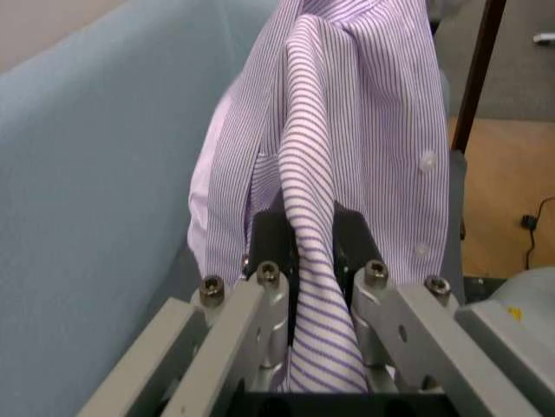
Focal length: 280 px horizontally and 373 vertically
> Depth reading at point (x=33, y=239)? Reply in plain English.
From where the picture was taken, point (x=33, y=239) is about 44.0 centimeters away.
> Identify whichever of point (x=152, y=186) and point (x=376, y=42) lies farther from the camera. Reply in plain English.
When point (x=152, y=186) and point (x=376, y=42) are compared by camera distance, the farther is point (x=152, y=186).
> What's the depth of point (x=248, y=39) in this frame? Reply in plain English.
From where the picture was taken, point (x=248, y=39) is about 78.7 centimeters away.
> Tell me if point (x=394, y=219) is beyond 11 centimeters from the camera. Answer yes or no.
yes
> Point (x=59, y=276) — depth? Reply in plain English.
From the viewpoint of this photo, point (x=59, y=276) is 47.8 centimeters away.
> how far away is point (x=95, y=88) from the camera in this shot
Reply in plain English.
Measured from the camera, point (x=95, y=88) is 51.0 centimeters away.
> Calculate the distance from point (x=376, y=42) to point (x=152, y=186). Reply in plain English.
The segment joining point (x=376, y=42) and point (x=152, y=186) has a length of 58.5 centimeters.
